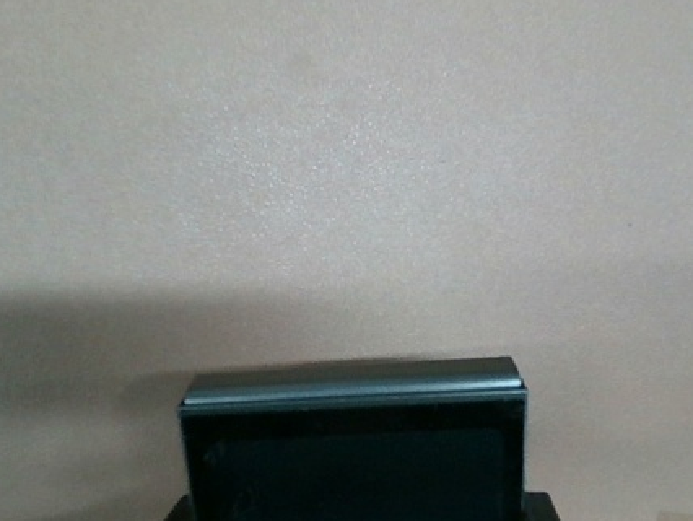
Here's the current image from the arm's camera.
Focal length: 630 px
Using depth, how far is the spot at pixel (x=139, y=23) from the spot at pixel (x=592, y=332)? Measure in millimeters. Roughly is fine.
159 mm.
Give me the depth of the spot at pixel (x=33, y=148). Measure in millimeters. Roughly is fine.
167 mm.
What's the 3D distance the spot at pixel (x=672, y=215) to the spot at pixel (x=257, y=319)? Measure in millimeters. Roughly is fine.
137 mm.
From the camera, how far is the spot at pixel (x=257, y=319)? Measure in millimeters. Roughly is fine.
177 mm.
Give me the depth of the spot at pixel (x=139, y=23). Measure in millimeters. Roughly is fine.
171 mm.
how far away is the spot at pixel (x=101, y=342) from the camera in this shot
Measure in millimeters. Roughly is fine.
170 mm.
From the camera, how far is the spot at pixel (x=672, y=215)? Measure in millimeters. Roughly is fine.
199 mm.
